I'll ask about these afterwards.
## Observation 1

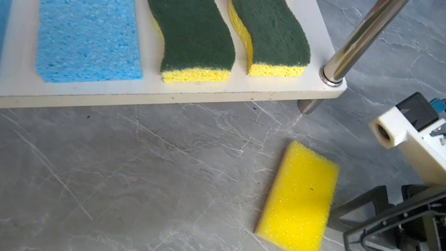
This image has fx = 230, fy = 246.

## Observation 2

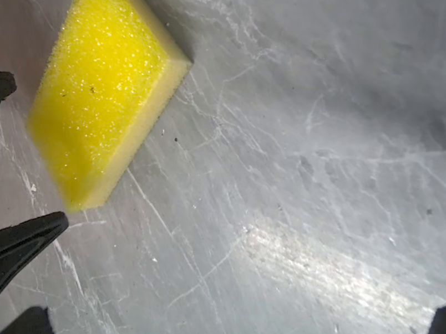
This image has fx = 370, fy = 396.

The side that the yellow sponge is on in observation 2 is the left.
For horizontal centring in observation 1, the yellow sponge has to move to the left.
